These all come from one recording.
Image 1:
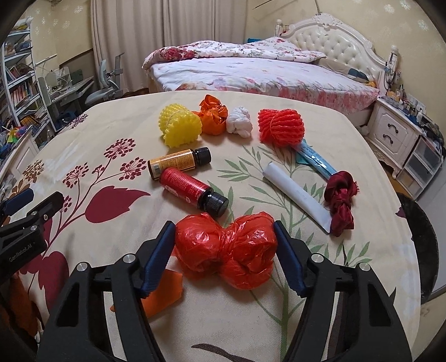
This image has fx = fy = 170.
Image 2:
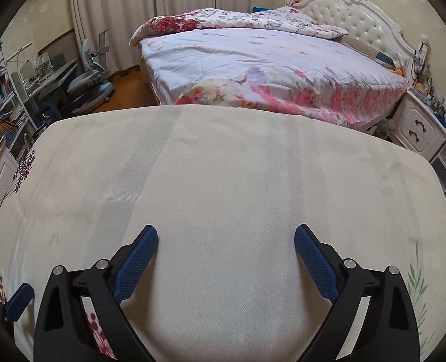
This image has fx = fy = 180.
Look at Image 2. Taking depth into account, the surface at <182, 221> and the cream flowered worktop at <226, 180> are 0.046 meters apart.
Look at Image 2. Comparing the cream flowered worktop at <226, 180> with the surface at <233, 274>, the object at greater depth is the cream flowered worktop at <226, 180>.
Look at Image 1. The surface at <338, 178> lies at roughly 0.155 meters from the camera.
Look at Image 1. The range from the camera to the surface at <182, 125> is 0.203 meters.
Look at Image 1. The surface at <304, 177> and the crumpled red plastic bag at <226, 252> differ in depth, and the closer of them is the crumpled red plastic bag at <226, 252>.
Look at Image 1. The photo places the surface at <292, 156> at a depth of 0.218 meters.
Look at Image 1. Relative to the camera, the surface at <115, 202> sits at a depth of 0.166 meters.
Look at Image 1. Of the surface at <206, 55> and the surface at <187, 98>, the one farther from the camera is the surface at <206, 55>.
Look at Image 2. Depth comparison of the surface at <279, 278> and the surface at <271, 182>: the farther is the surface at <271, 182>.
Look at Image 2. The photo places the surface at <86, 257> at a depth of 0.100 meters.
